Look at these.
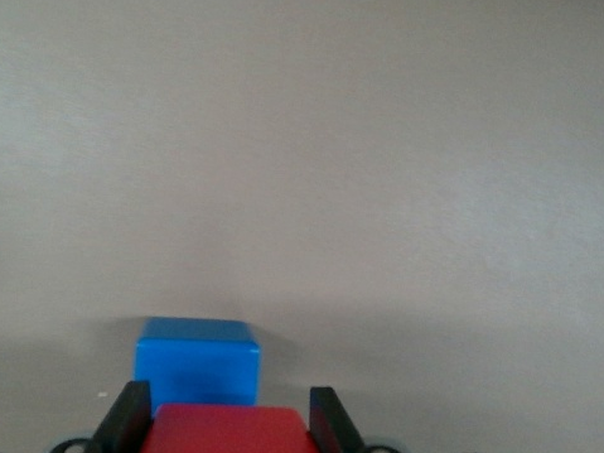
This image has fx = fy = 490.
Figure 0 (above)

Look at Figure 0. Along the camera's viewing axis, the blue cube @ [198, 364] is 7.7 inches out.
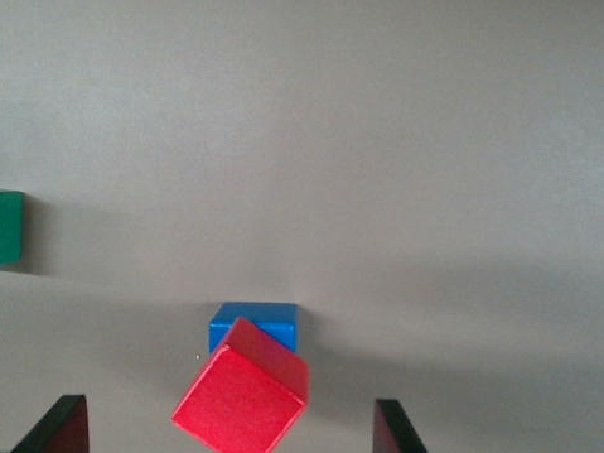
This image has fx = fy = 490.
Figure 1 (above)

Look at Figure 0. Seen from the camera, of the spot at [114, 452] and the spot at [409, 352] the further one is the spot at [409, 352].
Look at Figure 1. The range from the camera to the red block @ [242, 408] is 9.1 inches.
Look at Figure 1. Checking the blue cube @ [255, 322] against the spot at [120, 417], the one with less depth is the blue cube @ [255, 322].
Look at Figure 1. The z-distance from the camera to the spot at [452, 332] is 12.6 inches.
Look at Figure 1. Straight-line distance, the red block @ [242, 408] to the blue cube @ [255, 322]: 2.4 inches.
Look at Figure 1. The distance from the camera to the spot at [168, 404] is 13.1 inches.
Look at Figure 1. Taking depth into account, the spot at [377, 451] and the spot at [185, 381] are 8.5 inches apart.
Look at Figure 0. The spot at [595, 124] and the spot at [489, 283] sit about 4.3 inches from each other.
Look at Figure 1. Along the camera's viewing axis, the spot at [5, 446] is 13.3 inches out.
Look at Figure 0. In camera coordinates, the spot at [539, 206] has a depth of 11.0 inches.
